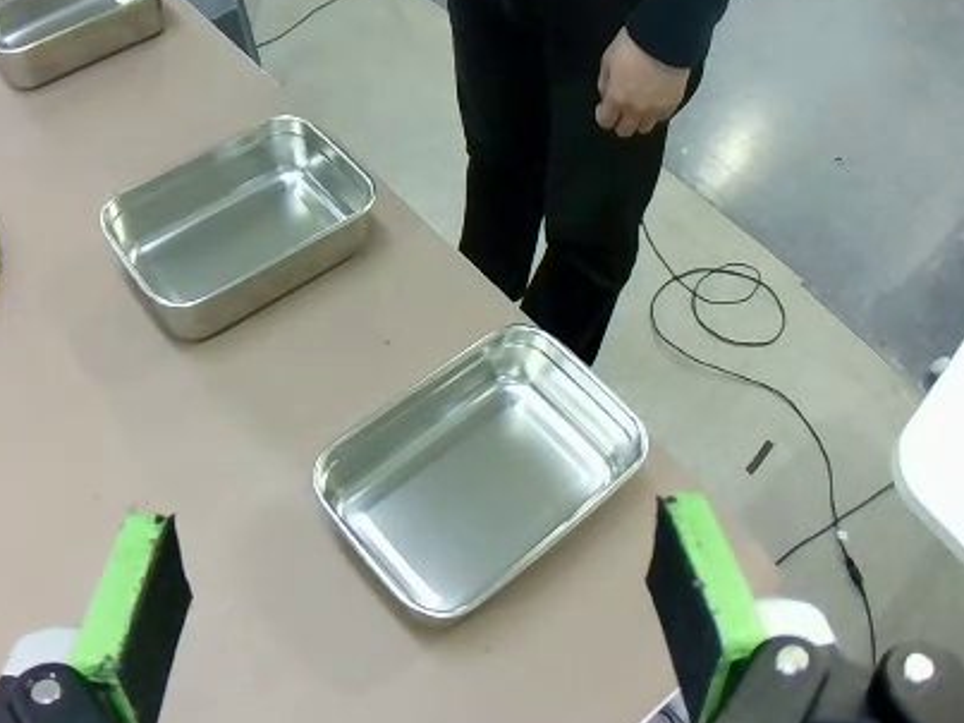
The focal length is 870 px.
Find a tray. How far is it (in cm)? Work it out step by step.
Location: (501, 451)
Edges: (365, 558), (592, 375)
Apparent size = √((592 − 365)² + (558 − 375)²) = 292 px
True size ≈ 18.4 cm
Distance from the camera = focal length × true size ÷ apparent size = 870 × 18.4 ÷ 292 = 54.8 cm
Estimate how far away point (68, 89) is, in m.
0.788
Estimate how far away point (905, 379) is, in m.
1.597
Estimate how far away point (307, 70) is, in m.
2.245
